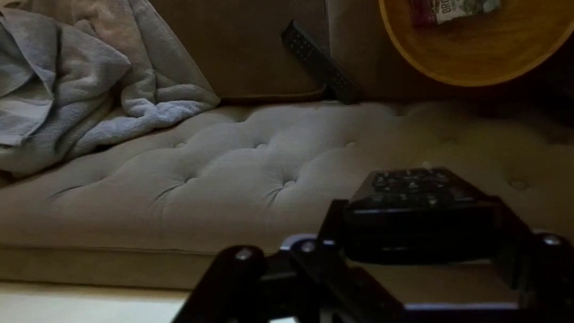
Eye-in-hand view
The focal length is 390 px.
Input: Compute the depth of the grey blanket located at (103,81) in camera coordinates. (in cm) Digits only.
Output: 73.7
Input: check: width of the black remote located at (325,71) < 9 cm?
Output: yes
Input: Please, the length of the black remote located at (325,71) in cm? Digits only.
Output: 18.9
